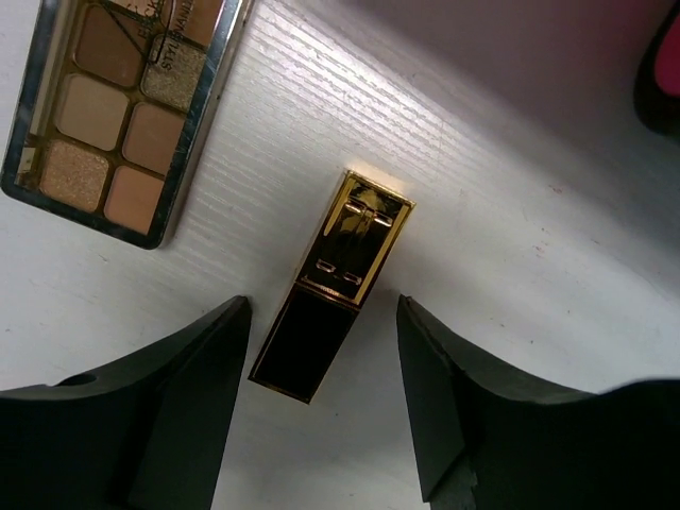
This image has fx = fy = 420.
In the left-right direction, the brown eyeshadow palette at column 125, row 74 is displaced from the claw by 0.059m to the left.
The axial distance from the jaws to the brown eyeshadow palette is 0.041m.
